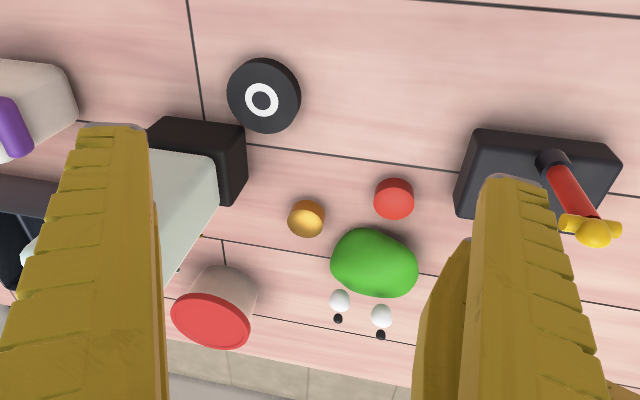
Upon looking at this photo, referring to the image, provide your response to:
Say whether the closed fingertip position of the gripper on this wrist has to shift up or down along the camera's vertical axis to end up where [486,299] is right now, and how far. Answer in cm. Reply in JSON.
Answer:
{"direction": "down", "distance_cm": 2.4}

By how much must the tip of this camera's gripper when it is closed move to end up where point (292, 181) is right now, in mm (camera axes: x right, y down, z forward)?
(-25, -17, 217)

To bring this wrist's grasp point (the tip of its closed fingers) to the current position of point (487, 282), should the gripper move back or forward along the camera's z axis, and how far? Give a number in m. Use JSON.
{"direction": "back", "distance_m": 0.057}

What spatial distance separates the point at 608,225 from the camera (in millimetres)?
205

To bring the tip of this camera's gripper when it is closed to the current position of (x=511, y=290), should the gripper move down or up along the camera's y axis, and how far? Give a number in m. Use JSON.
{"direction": "down", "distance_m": 0.022}

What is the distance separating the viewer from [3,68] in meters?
0.311

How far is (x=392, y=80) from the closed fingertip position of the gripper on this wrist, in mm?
179

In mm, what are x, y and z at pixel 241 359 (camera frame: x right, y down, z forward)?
(-420, 853, 2005)

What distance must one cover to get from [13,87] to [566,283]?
373mm

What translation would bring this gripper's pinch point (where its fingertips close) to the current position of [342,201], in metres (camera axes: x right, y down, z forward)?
(0.024, 0.003, 0.220)

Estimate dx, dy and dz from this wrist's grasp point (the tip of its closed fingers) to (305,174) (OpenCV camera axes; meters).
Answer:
(-0.012, -0.023, 0.209)

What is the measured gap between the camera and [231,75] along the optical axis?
0.297m

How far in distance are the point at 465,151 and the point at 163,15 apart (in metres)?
0.266

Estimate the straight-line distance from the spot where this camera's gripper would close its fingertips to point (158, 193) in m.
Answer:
0.152

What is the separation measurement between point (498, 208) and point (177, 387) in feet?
8.186

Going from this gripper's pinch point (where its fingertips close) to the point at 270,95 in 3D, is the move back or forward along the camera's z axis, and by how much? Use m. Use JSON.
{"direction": "forward", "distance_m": 0.154}

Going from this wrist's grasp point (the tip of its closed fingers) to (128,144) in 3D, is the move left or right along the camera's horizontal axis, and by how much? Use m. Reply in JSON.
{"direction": "left", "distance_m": 0.057}

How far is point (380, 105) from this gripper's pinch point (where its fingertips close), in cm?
18.1

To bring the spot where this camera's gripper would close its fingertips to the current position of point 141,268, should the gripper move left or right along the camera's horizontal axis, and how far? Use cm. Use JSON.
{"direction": "left", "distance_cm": 3.5}

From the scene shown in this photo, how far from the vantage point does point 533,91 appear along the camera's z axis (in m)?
0.276
